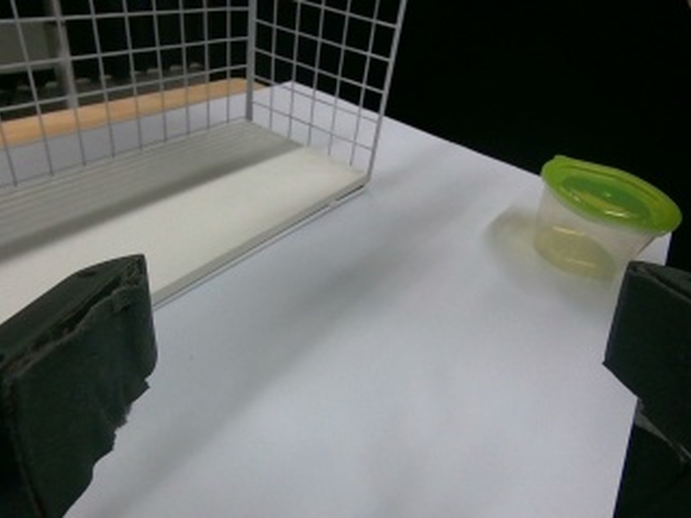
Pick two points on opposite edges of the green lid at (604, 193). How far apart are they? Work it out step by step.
Physical size ~ 10.3 cm
Opposite edges: (542, 178), (678, 212)
Apparent size = sqrt((678 - 542)**2 + (212 - 178)**2) = 140 px
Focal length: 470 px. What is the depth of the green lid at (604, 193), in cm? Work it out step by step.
Depth = focal length * physical size / apparent size = 470 * 10.3 / 140 = 34.6 cm
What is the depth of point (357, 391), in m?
0.251
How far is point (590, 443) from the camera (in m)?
0.246
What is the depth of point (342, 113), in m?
0.579
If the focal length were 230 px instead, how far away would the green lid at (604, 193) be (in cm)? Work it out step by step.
Depth = focal length * physical size / apparent size = 230 * 10.3 / 140 = 16.9 cm
